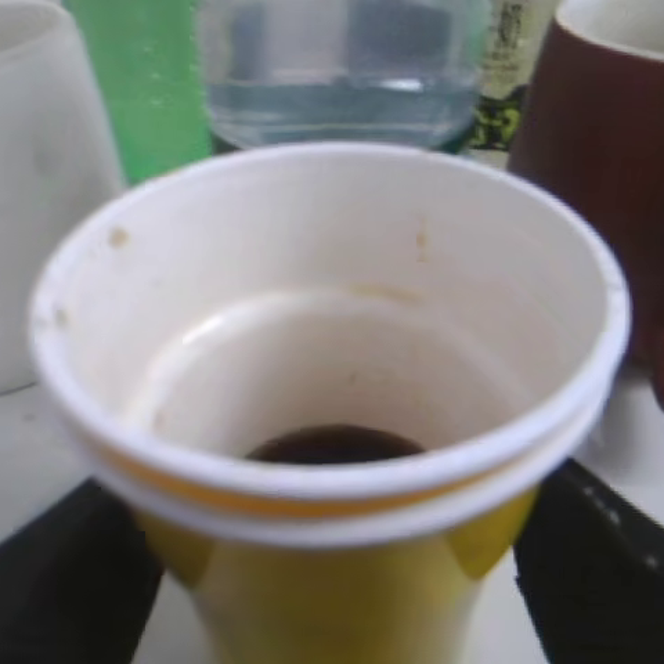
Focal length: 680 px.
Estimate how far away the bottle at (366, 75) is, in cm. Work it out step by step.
Physical size ~ 5.4 cm
Edge pixels: (204, 75), (480, 75)
Size in the image = 480 - 204 = 276 px
Depth = focal length * physical size / size in the image = 680 * 5.4 / 276 = 13.3 cm
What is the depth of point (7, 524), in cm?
15.0
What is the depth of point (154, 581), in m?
0.11
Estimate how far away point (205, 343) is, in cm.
10.8
